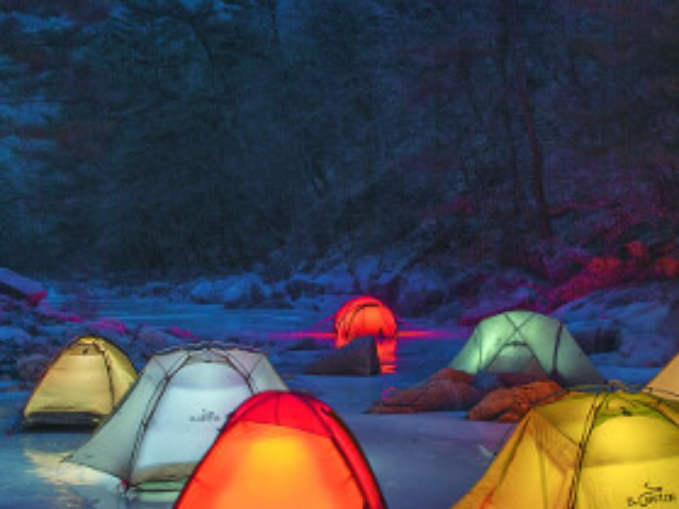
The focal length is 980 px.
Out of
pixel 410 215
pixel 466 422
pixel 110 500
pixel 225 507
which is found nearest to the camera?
pixel 225 507

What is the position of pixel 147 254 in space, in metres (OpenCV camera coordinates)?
(-10.98, 0.02, 58.23)

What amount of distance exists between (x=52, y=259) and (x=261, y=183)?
45.7ft

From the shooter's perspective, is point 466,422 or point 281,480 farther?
point 466,422

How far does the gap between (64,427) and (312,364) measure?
7.48 meters

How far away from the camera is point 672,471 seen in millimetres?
6608

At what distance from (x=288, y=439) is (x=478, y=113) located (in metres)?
28.7

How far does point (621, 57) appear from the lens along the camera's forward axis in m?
20.9

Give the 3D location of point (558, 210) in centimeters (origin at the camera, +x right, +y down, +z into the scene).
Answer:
(719, -144, 3175)

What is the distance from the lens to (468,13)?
3143 centimetres

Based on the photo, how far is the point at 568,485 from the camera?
6.54m

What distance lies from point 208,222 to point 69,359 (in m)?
42.8

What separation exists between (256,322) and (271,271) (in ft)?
52.1

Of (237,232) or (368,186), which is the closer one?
(368,186)

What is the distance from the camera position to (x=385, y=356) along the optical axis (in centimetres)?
2231

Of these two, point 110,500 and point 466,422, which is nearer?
point 110,500

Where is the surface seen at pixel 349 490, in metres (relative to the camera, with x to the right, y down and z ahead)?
(0.07, 1.46, 6.08)

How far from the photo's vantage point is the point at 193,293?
148ft

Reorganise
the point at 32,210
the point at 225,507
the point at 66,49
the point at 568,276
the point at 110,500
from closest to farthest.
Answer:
the point at 225,507 → the point at 110,500 → the point at 568,276 → the point at 66,49 → the point at 32,210

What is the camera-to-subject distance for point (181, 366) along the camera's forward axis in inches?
413

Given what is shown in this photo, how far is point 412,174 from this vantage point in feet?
128

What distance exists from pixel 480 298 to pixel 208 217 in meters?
28.3

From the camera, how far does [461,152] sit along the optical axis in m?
35.5
